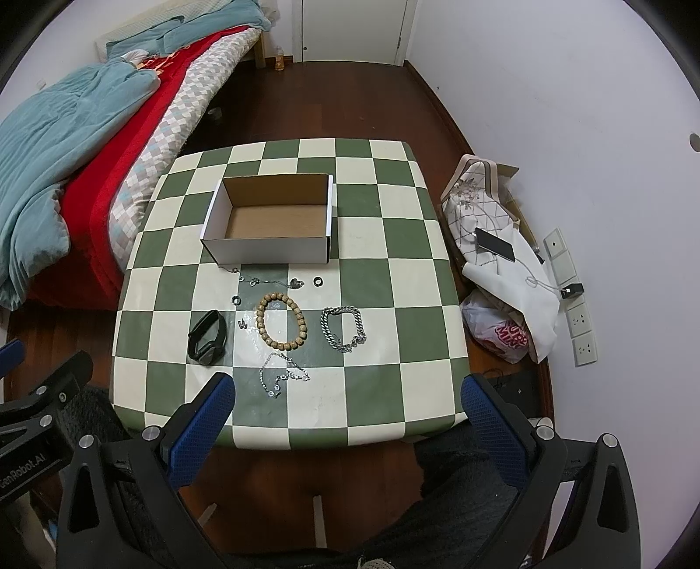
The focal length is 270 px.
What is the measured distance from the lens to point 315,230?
40.7 cm

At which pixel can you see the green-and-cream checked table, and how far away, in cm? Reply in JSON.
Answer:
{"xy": [385, 236], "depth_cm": 41.8}

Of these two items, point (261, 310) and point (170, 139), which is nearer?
point (261, 310)

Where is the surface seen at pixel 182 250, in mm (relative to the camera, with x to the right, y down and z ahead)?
(-276, -79, 382)

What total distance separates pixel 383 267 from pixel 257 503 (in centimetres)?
74.3

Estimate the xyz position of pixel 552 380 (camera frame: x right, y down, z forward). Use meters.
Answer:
(0.690, 0.280, 0.687)

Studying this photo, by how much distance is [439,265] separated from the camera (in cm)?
40.8

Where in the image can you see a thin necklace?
(267, 280)

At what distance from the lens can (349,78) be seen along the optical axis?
1.439 m

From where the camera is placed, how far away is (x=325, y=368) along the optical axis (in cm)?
33.7

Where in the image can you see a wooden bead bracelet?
(281, 321)

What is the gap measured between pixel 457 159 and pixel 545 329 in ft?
3.221

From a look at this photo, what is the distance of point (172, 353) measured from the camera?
321 millimetres

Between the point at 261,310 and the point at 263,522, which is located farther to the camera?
the point at 263,522

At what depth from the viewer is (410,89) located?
1440 millimetres

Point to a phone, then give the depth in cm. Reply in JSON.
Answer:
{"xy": [495, 244], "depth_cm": 72.2}

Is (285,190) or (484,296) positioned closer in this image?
(285,190)

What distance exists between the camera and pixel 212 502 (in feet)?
1.849

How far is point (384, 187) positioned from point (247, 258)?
0.269 metres

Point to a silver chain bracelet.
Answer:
(344, 328)

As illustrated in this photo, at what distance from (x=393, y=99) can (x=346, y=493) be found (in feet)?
6.468

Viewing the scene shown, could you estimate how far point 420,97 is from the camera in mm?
1403

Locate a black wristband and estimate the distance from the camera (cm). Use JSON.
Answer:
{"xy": [208, 337], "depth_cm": 33.7}
